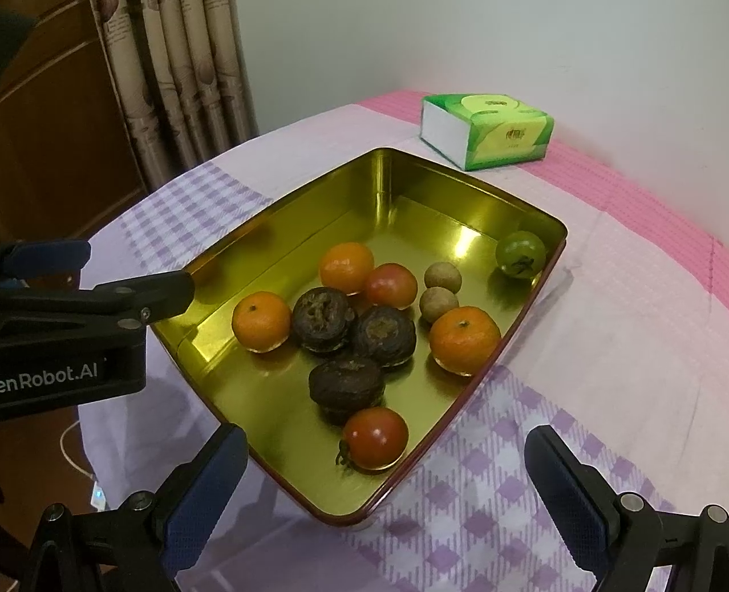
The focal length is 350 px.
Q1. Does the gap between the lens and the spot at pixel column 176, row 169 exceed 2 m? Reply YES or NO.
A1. NO

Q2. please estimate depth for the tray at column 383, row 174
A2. around 0.302 m

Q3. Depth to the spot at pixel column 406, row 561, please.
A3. around 0.131 m

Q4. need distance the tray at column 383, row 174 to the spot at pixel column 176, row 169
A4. around 0.972 m

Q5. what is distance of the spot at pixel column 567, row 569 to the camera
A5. around 0.116 m

